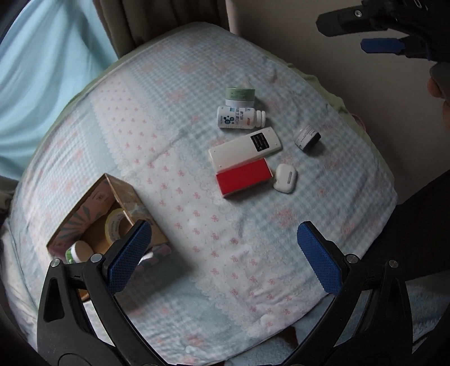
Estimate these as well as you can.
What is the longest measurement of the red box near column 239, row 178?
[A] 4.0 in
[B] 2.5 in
[A]
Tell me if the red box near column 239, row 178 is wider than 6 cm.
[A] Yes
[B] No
[B]
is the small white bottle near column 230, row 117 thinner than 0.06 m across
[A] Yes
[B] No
[A]
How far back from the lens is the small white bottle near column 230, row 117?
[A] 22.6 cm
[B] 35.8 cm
[B]
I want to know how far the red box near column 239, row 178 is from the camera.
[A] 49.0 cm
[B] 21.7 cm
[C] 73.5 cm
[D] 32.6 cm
[D]
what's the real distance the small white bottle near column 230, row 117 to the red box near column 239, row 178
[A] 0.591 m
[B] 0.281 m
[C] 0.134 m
[C]
